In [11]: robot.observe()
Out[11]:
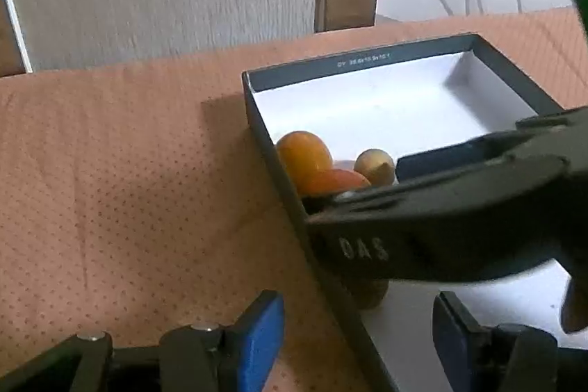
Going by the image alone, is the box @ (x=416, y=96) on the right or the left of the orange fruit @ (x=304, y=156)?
right
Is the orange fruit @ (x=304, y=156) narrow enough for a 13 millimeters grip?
no
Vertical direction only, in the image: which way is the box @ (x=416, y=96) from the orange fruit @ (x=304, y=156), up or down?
up
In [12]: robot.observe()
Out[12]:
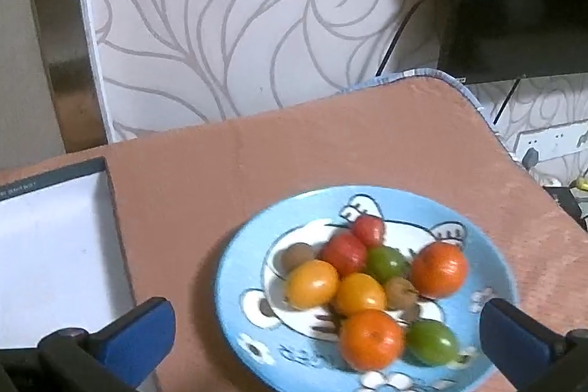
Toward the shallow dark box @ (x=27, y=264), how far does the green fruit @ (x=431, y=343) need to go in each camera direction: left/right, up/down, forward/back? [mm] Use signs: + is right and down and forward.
[-316, -32, +61]
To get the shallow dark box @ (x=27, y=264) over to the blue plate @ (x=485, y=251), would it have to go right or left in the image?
right
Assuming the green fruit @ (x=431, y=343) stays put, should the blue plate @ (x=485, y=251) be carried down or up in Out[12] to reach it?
down
